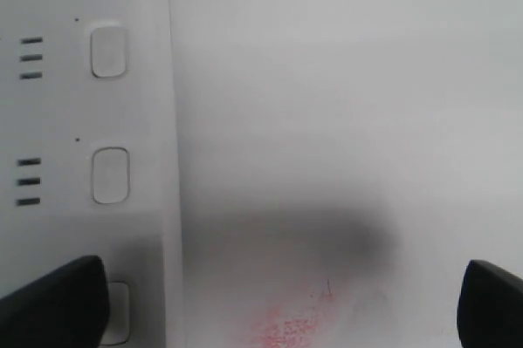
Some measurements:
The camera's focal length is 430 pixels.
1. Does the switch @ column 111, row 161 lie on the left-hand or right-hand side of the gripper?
Should be left.
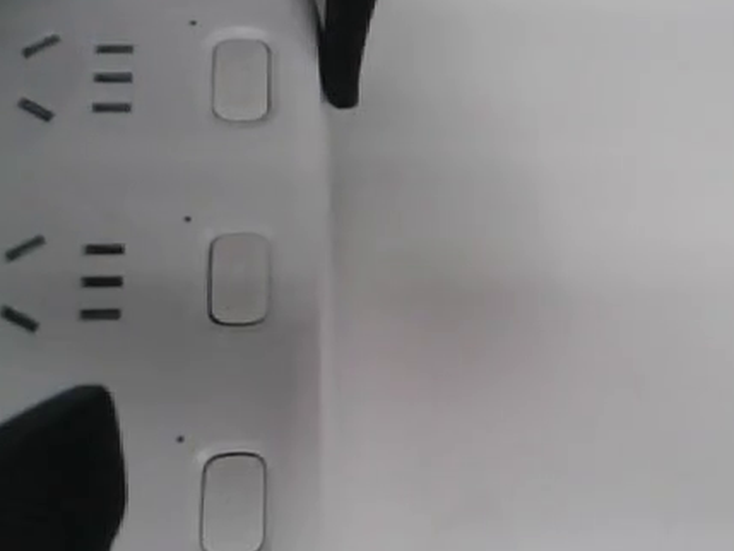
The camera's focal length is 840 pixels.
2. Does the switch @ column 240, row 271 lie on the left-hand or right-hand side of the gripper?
Should be left.
